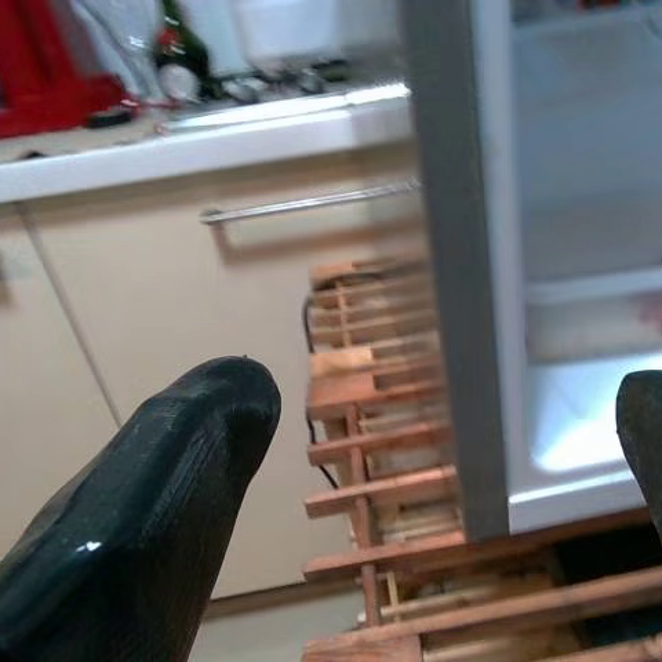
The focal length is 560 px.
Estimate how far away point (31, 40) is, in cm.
83.9
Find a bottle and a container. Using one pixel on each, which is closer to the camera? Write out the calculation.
Bottle: at (179, 51), depth ≈ 92.4 cm
Container: at (626, 275), depth ≈ 31.1 cm
Comparison: 31.1 < 92.4
Answer: container
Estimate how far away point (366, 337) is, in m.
0.495
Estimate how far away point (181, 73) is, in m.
0.923
